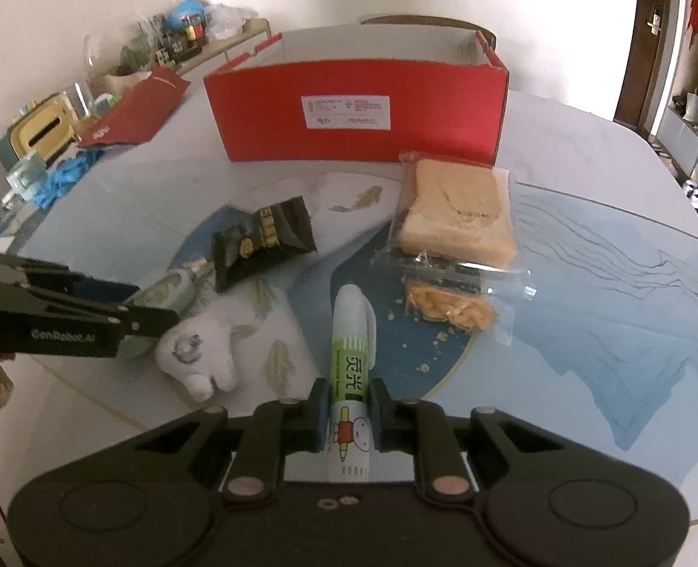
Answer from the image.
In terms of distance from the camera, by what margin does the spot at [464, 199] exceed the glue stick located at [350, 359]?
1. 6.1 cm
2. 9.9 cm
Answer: 2. 9.9 cm
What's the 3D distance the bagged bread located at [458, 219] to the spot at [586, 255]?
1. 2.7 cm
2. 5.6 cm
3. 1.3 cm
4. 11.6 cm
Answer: 4. 11.6 cm
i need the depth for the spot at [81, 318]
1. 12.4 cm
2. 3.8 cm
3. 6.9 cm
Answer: 1. 12.4 cm
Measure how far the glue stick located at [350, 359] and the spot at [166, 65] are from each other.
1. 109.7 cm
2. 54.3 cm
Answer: 1. 109.7 cm
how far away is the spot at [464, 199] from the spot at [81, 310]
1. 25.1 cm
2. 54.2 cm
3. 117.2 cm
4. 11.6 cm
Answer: 1. 25.1 cm
